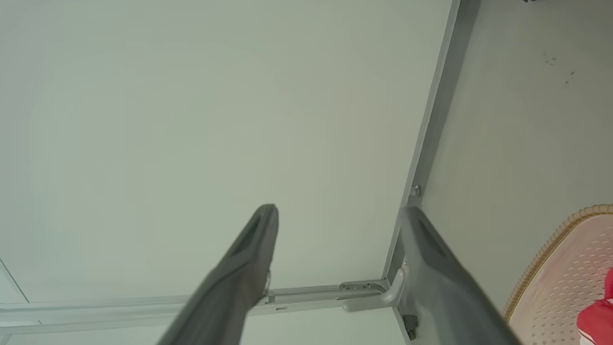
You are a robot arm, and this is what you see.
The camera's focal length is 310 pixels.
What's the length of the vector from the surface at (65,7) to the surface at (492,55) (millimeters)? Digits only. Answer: 862
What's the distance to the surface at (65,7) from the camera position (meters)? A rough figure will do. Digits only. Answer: 0.62
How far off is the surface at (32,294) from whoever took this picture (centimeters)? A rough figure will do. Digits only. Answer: 95
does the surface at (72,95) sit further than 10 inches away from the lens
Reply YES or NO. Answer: YES
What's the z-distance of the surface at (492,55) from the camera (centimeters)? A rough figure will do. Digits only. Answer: 65
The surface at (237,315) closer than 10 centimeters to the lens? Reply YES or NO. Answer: YES
